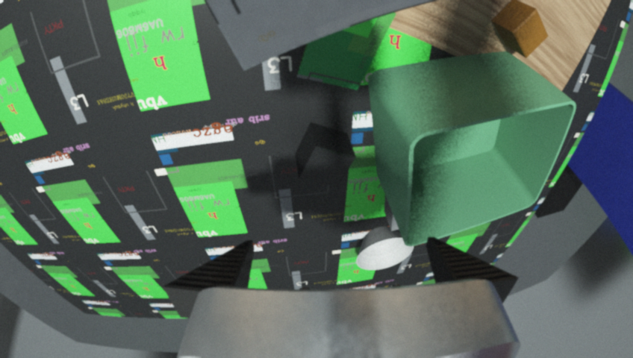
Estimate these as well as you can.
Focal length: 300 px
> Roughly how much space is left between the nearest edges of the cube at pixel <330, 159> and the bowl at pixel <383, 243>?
0.133 m
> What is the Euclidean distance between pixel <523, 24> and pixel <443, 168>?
0.188 m
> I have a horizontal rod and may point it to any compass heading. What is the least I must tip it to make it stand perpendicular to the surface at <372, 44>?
80°
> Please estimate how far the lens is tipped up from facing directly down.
45°
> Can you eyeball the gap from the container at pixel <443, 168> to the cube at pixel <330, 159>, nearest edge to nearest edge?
0.026 m
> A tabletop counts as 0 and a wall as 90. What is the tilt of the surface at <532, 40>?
0°
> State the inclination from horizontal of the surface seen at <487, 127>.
0°
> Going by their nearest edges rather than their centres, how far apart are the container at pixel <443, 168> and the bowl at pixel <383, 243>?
0.081 m
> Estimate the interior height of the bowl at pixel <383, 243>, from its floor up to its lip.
0.031 m
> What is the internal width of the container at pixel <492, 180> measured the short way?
0.132 m
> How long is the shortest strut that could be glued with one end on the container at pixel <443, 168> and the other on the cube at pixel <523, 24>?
0.008 m
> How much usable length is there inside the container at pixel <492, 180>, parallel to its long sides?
0.156 m
